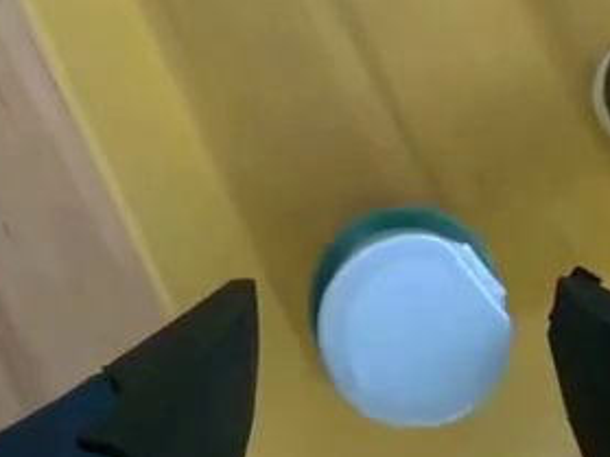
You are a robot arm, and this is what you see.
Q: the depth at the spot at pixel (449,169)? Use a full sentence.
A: From the viewpoint of this photo, the spot at pixel (449,169) is 19.5 centimetres away.
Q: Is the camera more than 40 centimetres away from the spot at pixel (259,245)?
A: nope
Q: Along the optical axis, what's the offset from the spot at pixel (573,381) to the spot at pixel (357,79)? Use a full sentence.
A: The camera's distance to the spot at pixel (357,79) is greater than its distance to the spot at pixel (573,381) by 10.4 centimetres.
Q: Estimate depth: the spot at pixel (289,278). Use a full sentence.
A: The z-distance from the camera to the spot at pixel (289,278) is 20.1 centimetres.
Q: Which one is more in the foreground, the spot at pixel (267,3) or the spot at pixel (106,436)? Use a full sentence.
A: Depth-wise, of the spot at pixel (267,3) and the spot at pixel (106,436), the nearer is the spot at pixel (106,436).
